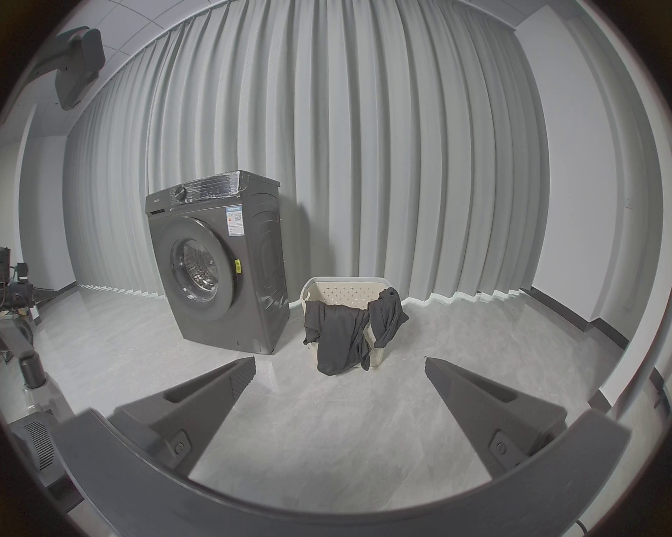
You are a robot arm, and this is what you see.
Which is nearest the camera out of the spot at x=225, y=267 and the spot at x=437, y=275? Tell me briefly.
The spot at x=225, y=267 is nearer the lens.
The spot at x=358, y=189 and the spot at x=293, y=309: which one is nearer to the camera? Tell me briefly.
I'd say the spot at x=358, y=189.
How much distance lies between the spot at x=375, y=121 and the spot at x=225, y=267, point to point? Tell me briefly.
They're about 112.4cm apart.
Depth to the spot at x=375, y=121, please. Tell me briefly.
Estimated at 89.3cm.
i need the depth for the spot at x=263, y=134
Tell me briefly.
It's 96.6cm away.
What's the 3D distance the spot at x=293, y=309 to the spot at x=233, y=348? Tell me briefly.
I'd say 50.4cm.
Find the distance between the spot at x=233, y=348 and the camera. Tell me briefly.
Roughly 81.3cm.
